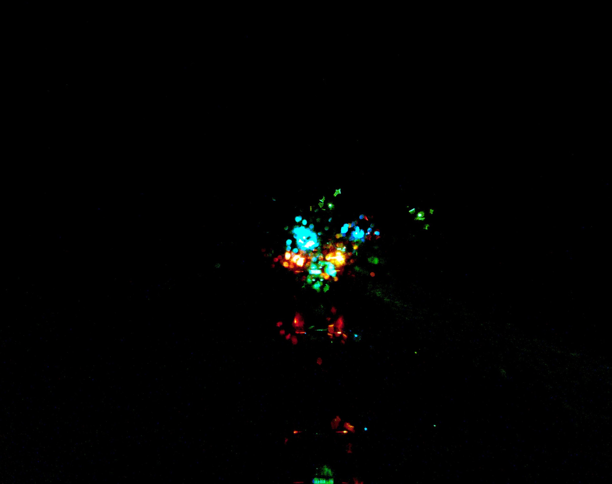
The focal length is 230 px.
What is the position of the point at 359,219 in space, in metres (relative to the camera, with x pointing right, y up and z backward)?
(5.48, 2.26, -25.35)

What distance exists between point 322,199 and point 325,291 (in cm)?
4365

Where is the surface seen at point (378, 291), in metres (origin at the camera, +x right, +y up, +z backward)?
(2.00, -1.45, -6.68)

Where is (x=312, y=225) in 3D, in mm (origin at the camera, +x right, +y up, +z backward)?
(570, 3202, -48838)

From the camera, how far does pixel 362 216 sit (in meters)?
25.2

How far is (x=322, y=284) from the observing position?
23.9ft

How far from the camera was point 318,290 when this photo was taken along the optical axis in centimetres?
724

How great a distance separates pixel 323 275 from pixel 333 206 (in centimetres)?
4187

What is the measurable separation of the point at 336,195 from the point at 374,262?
38.4m

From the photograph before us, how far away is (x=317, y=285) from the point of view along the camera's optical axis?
727cm

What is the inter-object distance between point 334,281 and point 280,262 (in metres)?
12.6

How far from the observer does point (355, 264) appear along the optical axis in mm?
14847

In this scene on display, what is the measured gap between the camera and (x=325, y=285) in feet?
25.9

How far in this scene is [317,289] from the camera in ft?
23.8

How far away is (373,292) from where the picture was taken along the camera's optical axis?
6.57 meters

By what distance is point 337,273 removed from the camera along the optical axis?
7.36m
